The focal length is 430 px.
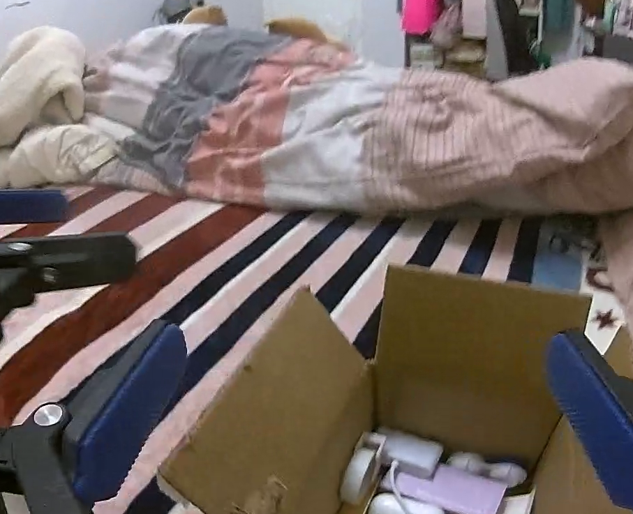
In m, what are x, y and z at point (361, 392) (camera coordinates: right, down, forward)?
(0.028, 0.091, 0.276)

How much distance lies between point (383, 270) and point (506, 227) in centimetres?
22.1

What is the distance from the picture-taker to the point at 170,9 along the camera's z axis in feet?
7.128

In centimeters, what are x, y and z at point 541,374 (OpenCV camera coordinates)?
(13.5, 7.6, 23.1)

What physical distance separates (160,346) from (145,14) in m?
2.952

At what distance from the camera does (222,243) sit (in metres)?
0.607

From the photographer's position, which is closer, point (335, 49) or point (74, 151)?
point (74, 151)

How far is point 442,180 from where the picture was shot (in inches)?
21.80

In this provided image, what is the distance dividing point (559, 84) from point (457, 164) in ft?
0.624

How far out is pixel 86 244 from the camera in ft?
0.474

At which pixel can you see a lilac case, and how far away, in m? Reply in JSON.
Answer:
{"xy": [464, 493], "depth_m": 0.256}

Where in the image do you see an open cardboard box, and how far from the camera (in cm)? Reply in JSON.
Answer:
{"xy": [460, 357], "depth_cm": 25.5}

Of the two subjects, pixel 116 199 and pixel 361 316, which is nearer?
pixel 361 316

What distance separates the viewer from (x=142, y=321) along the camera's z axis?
1.535 ft

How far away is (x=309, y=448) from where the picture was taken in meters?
0.228

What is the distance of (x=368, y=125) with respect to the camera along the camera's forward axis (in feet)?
2.064

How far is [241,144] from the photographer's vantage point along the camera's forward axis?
690mm

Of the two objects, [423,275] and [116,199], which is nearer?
[423,275]

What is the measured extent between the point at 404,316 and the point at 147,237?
0.475 metres
